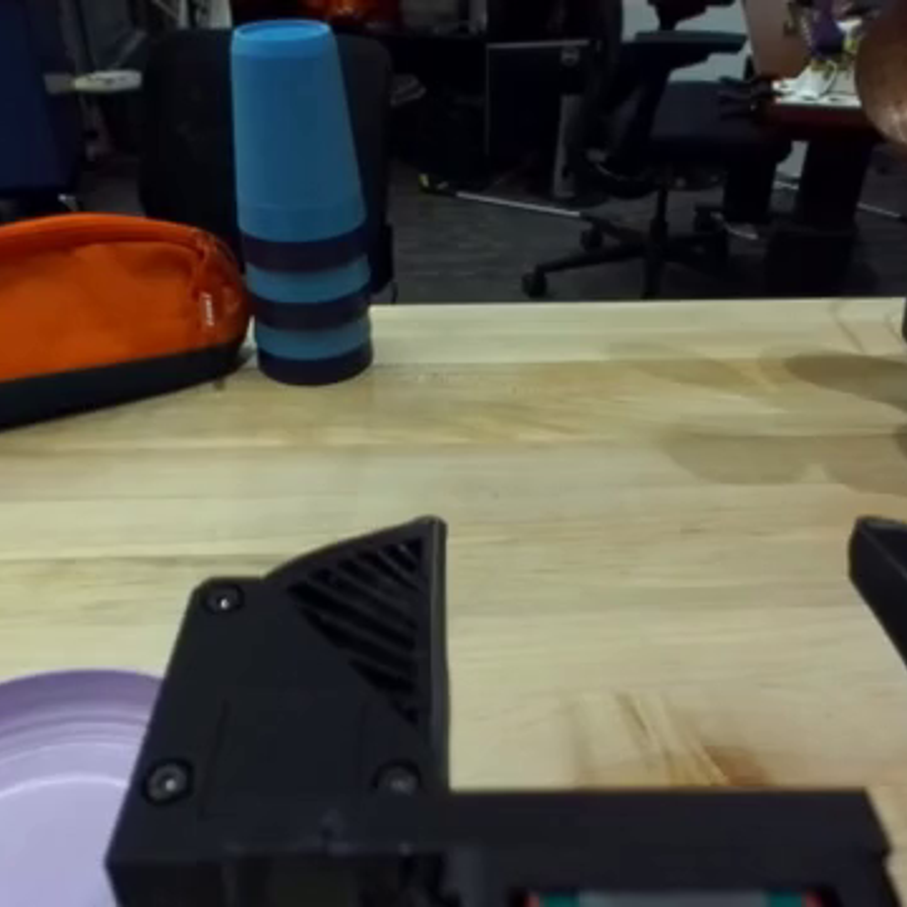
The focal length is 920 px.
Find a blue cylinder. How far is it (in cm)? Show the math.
Position in the image: (298, 192)
Endpoints: (237, 207), (362, 196)
Size in the image = sqrt((362 - 237)^2 + (207 - 196)^2) = 125 px
Real size: about 7.2 cm
Distance from the camera = focal length * real size / size in the image = 920 * 7.2 / 125 = 53.0 cm
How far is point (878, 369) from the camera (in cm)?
59.5
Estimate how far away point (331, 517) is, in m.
0.473
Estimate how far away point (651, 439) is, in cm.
53.0
